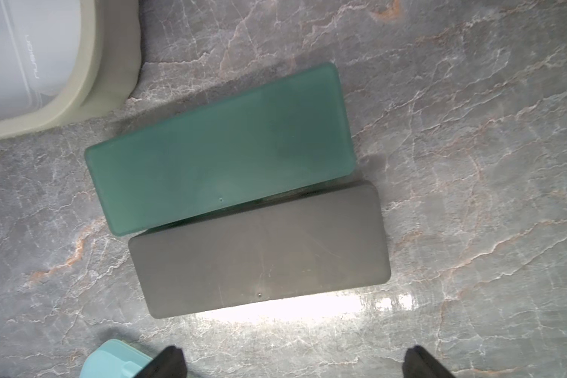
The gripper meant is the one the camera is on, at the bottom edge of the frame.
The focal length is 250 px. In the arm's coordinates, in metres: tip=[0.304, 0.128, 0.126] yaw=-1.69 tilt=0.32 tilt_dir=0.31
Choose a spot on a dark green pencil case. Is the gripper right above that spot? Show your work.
Dark green pencil case: at (220, 149)
Going straight down, the gripper lands at: (308, 273)
Error right in the image ≈ -0.061 m
Error up in the image ≈ 0.080 m
Image right, in the arm's axes = (cos(yaw), sin(yaw)) = (cos(-1.69), sin(-1.69)) = (-0.119, -0.993)
Image up, in the arm's axes = (-sin(yaw), cos(yaw)) = (0.993, -0.119)
Move = error right · image right + error up · image up = -0.061 · (-0.119, -0.993) + 0.080 · (0.993, -0.119) = (0.087, 0.051) m
New position = tip + move = (0.304, 0.128) + (0.087, 0.051) = (0.391, 0.179) m
Length of the move = √(0.087² + 0.051²) = 0.101 m
Lined up (within 0.02 m)? 0.101 ≥ 0.02, so no
